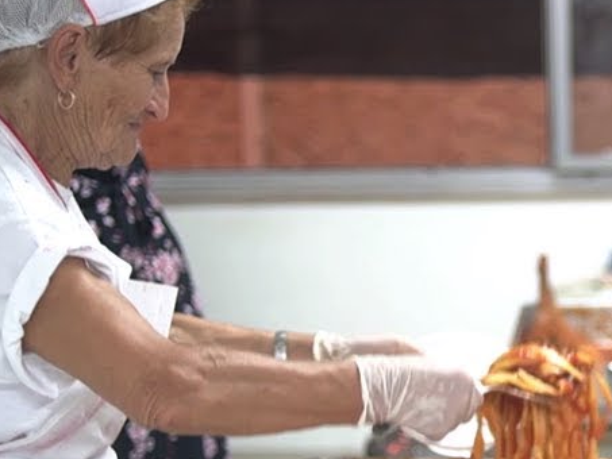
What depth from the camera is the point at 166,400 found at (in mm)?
2230

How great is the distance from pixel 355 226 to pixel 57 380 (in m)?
4.20

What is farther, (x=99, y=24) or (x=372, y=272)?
(x=372, y=272)

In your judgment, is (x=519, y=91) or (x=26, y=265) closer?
(x=26, y=265)

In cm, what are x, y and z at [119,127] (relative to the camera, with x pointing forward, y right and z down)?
(242, -28, -15)

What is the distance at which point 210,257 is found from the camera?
6.57m

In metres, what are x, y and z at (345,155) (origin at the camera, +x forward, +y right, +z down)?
(6.68, 0.17, -0.31)

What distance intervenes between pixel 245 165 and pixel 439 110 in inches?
34.1

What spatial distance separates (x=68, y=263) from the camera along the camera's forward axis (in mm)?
2216

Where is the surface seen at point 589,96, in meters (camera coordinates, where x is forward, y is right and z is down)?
(6.36, 1.16, -0.54)

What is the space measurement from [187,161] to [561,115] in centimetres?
161

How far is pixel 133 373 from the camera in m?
2.20

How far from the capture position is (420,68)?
6.88m

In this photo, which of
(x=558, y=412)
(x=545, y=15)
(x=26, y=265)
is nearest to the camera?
(x=26, y=265)

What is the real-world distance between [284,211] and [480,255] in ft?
2.73

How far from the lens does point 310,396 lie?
2372 millimetres

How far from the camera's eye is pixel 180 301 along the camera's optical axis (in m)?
3.71

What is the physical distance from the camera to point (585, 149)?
6363 mm

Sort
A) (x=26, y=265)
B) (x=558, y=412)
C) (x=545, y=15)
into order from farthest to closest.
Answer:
(x=545, y=15)
(x=558, y=412)
(x=26, y=265)

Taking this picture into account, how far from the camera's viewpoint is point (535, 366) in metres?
2.68

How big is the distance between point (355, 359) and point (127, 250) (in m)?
1.25

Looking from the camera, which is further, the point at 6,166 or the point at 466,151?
the point at 466,151

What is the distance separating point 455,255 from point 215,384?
417 cm
